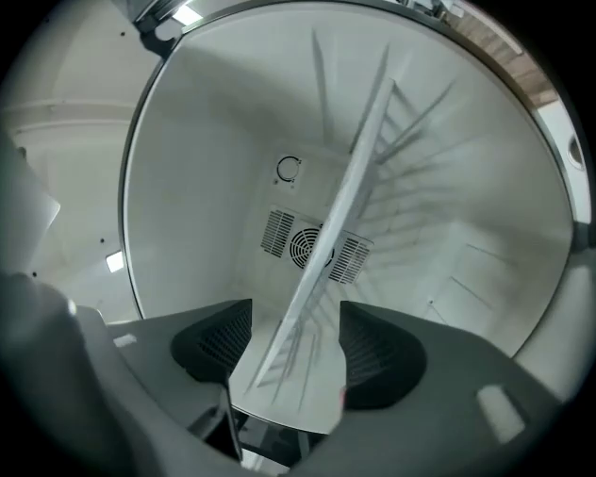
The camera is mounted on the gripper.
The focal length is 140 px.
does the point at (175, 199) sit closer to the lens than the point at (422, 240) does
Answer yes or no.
Yes.
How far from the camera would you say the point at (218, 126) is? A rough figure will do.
13 centimeters.
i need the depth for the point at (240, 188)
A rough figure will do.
22 centimeters.
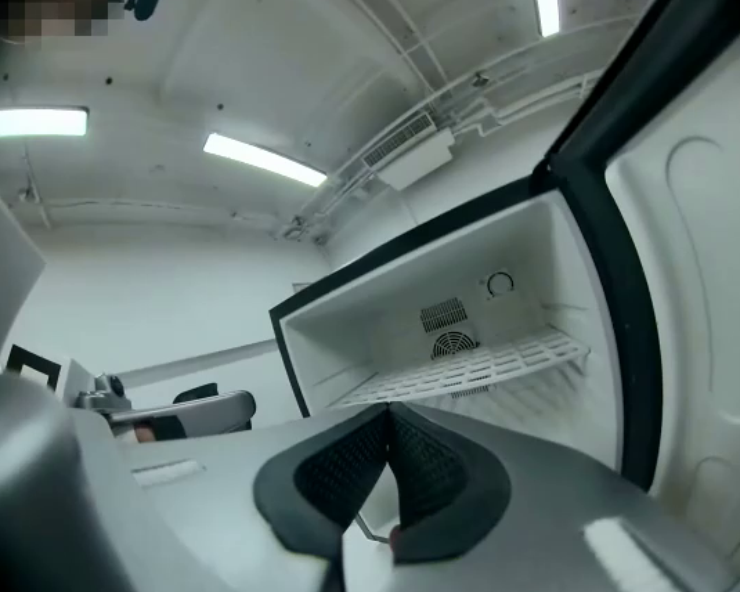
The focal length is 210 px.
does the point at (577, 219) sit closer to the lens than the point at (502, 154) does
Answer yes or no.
Yes.
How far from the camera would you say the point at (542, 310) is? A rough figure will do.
28 centimeters.
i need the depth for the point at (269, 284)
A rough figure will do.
303 centimeters.
